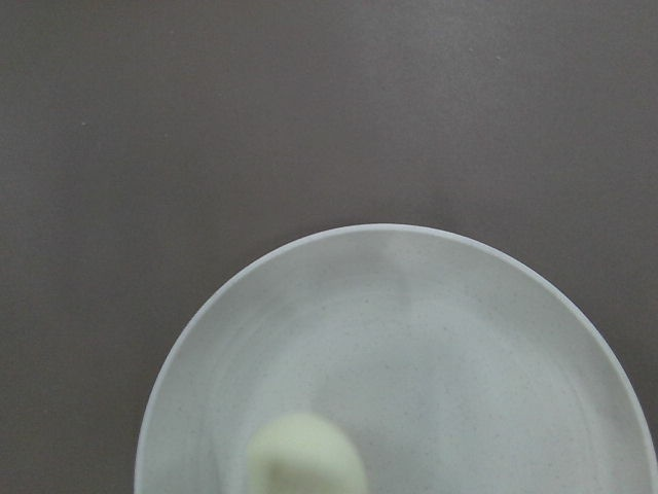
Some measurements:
**Give me the depth of pixel (607,255). I need it in centimetres.**
21.8 centimetres.

**Give me the depth of pixel (273,86). I need it in centimetres.**
25.4 centimetres.

**Give me the depth of pixel (592,75). I need it in centimetres.**
23.7 centimetres.

**Give me the depth of pixel (196,124). I need it in centimetres.**
25.4 centimetres.

**Give me the depth of pixel (184,119). I need it in centimetres.**
25.6 centimetres.

